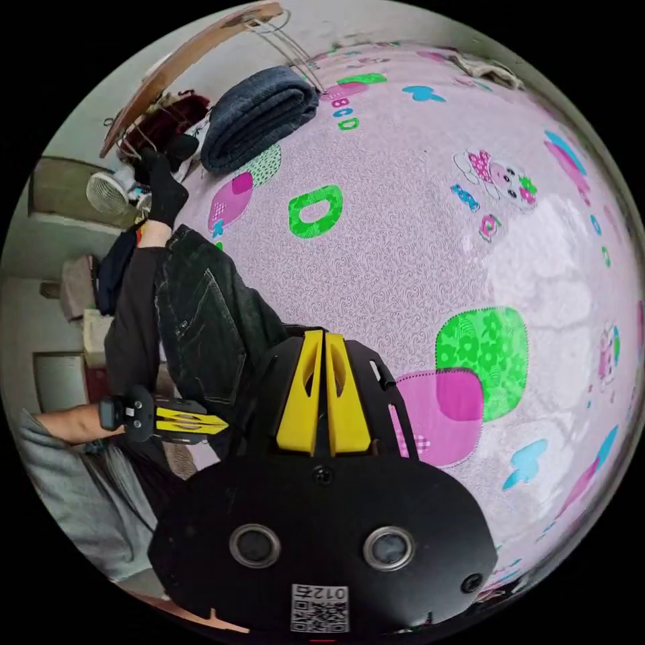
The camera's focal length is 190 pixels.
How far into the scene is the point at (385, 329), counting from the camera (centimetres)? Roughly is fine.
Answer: 19cm
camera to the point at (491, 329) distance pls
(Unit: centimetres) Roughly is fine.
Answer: 15cm
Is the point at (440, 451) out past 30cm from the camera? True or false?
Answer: false
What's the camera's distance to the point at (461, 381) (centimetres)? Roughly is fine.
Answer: 16cm
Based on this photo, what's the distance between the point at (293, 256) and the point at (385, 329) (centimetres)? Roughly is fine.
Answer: 14cm
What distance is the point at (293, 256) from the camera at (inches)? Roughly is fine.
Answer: 9in
